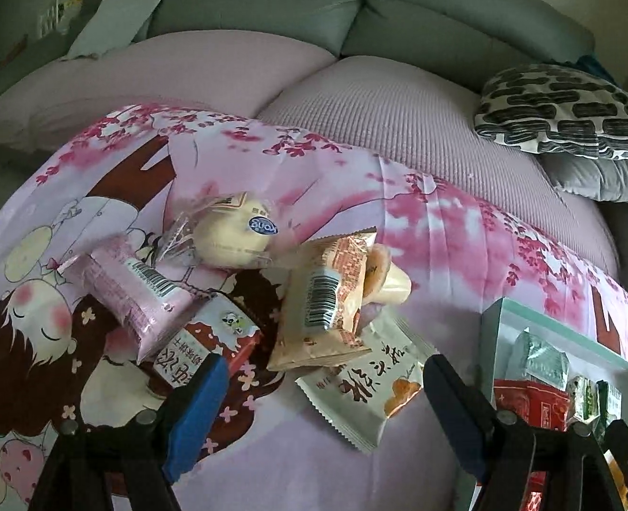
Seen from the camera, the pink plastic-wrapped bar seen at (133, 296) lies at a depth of 154 mm.
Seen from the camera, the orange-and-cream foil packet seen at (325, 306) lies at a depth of 158 mm.
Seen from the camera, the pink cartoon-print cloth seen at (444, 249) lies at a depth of 257 mm.
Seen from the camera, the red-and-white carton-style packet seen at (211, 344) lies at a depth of 159 mm.
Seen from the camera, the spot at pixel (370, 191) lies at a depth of 285 mm.
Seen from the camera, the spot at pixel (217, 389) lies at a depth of 97 mm.
